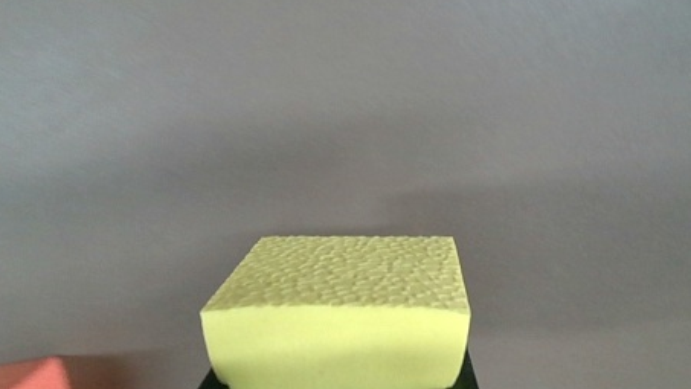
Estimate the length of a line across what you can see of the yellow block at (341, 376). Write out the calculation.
Physical size ≈ 5.3 cm
Edges: (218, 376), (455, 376)
Size in the image = 455 − 218 = 237 px
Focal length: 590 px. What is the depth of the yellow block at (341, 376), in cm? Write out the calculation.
Distance from the camera = focal length × physical size ÷ size in the image = 590 × 5.3 ÷ 237 = 13.2 cm
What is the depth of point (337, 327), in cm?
12.4
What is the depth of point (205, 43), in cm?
23.5
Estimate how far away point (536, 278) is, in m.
0.244
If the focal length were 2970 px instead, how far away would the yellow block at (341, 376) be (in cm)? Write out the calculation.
Distance from the camera = focal length × physical size ÷ size in the image = 2970 × 5.3 ÷ 237 = 66.4 cm
